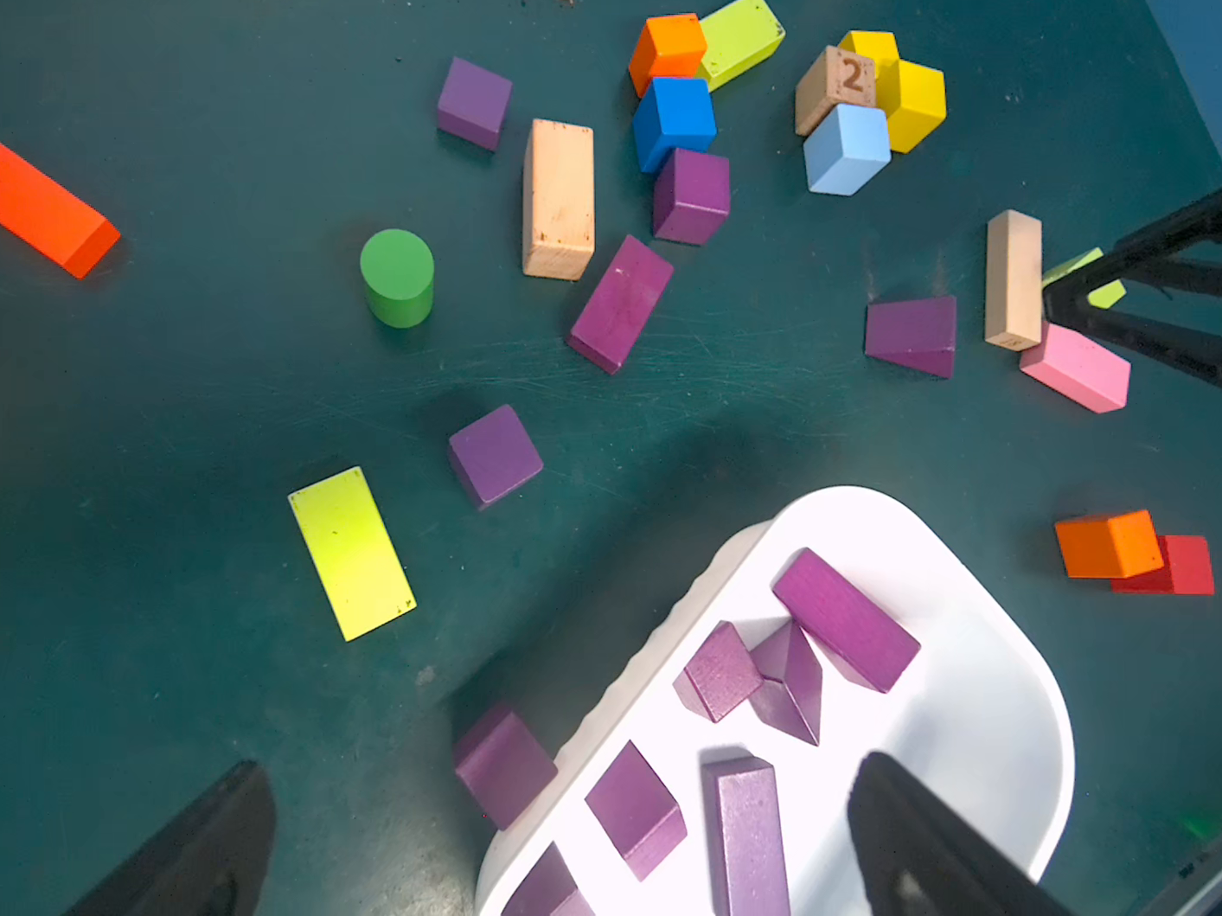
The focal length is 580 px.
[request] Suppose the image is rotated 180 degrees. Which of the pale blue cube at [849, 150] or the purple brick at [612, 319] would end up nearer the bottom edge?
1. the purple brick
2. the pale blue cube
[reply] 2
[request] Would the pale blue cube at [849, 150] be cut away before the middle if you cropped the photo bit by bit from its right side?
1. yes
2. no
[reply] 1
[request] Once the image is turned upside down by a half-turn rotation, is the purple brick at [612, 319] on the right or left of the pale blue cube at [849, 150]?
1. right
2. left
[reply] 1
